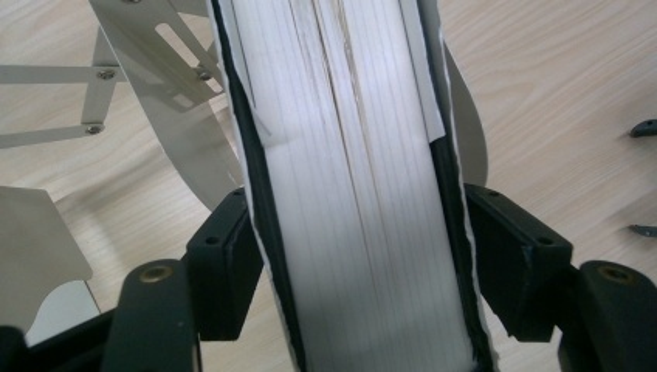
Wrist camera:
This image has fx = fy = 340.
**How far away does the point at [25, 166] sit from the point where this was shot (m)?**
Estimated at 0.269 m.

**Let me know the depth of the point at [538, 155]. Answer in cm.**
I'd estimate 28.8 cm.

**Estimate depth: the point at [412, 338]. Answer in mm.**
Looks like 84 mm.

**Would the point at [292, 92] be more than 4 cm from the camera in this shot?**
Yes

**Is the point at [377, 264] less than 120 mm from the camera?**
Yes

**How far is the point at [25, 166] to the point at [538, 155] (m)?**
Roughly 0.426 m.

